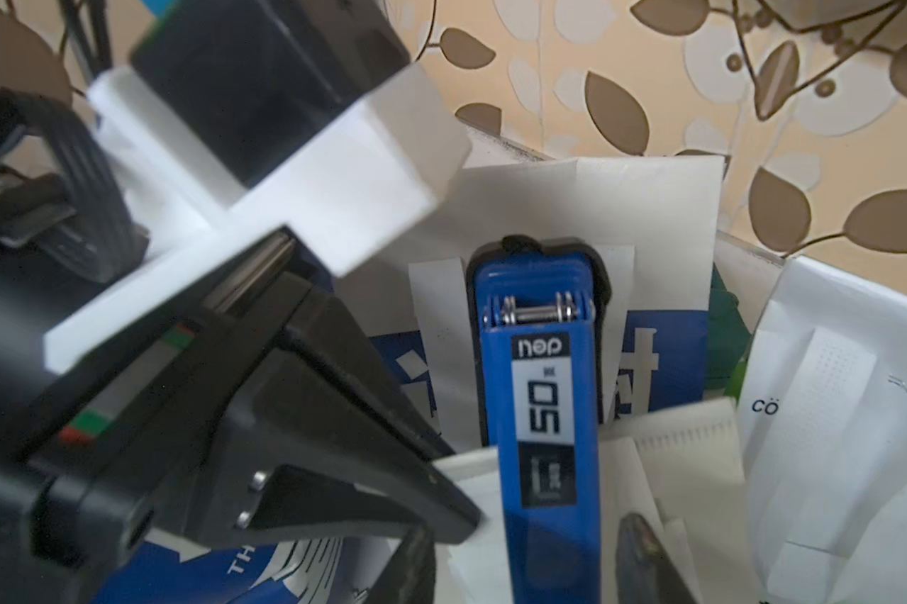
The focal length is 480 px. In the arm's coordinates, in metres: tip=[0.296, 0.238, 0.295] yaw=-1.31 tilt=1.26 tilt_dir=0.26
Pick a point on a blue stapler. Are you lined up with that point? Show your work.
Blue stapler: pixel (549, 424)
Spot straight below the gripper: (520, 571)
Gap right in the image ≈ 0.007 m
Gap up in the image ≈ 0.021 m
Image right, in the arm's axes = (cos(yaw), sin(yaw)) = (cos(-1.31), sin(-1.31)) = (0.258, -0.966)
Image up, in the arm's axes = (-sin(yaw), cos(yaw)) = (0.966, 0.258)
Move = gap right · image right + gap up · image up = 0.007 · (0.258, -0.966) + 0.021 · (0.966, 0.258) = (0.022, -0.001) m
Goal = tip + move = (0.296, 0.238) + (0.022, -0.001) = (0.318, 0.237) m
Length of the move = √(0.022² + (-0.001)²) = 0.022 m
Lined up (within 0.02 m)? 0.022 ≥ 0.02, so no
